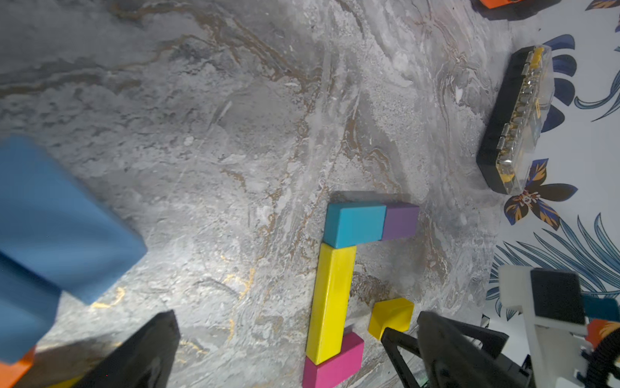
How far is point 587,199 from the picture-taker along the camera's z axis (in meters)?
0.50

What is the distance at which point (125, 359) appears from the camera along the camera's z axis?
69 millimetres

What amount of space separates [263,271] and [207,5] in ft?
0.48

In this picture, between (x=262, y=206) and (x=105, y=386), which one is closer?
(x=105, y=386)

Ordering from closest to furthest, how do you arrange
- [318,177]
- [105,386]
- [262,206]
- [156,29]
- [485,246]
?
[105,386] < [156,29] < [262,206] < [318,177] < [485,246]

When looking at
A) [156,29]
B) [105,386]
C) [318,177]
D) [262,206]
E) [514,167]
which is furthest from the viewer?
[514,167]

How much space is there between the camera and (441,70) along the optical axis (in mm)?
278

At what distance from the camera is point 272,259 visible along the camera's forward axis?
0.577 ft

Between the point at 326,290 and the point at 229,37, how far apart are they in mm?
170

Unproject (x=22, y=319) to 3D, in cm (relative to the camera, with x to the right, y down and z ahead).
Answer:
(-9.2, 3.8, 7.9)

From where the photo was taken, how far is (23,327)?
79 mm

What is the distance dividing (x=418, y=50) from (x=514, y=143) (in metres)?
0.23

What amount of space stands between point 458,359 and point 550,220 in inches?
24.70

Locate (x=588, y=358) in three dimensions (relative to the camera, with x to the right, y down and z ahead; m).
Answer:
(0.209, 0.116, 0.210)

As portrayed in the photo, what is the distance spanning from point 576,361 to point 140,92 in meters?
0.34

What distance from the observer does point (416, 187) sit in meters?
0.29

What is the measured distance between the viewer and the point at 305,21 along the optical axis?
0.518ft

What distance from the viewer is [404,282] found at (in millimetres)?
311

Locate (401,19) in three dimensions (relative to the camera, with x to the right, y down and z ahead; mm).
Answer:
(78, -141, 219)

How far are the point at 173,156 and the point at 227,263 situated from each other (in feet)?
0.22

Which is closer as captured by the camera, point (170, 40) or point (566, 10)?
point (170, 40)

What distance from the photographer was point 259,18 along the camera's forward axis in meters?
0.14

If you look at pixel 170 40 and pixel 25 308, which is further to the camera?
pixel 170 40
